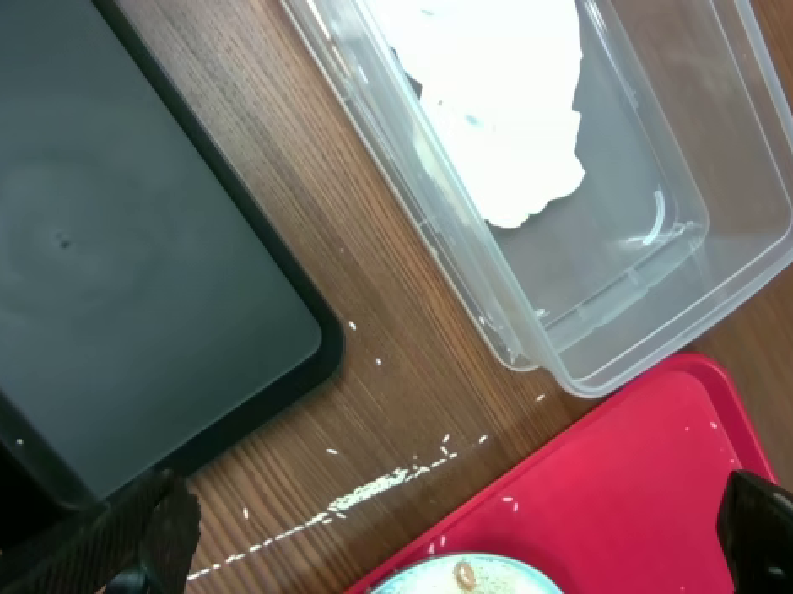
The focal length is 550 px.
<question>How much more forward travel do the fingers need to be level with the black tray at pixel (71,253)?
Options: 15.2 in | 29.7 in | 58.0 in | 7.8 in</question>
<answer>7.8 in</answer>
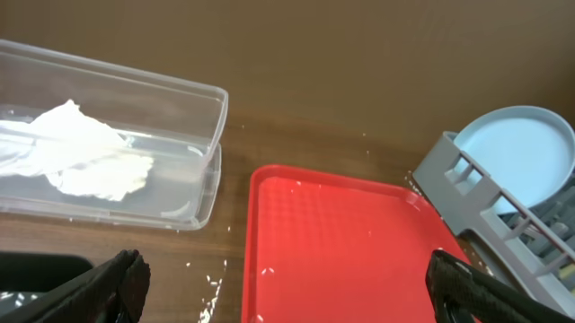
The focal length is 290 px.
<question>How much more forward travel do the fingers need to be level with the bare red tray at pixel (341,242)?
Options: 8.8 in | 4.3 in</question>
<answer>8.8 in</answer>
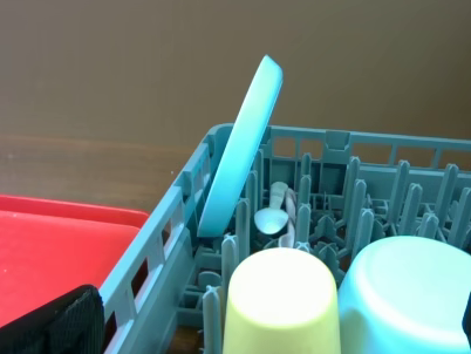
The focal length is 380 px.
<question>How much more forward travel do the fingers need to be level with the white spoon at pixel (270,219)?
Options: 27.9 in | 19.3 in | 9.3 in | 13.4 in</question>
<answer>9.3 in</answer>
